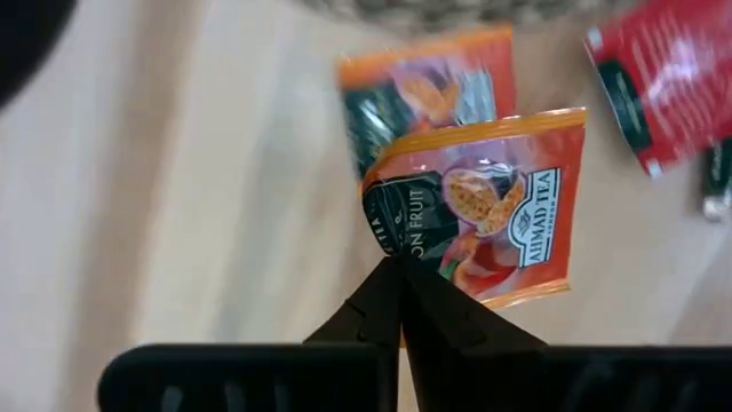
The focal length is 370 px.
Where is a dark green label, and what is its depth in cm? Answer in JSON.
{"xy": [413, 221], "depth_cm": 10.3}
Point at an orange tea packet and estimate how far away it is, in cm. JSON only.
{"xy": [471, 184], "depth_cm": 10.5}
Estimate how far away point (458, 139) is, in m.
0.10
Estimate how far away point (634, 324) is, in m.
0.18
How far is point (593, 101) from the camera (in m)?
0.16
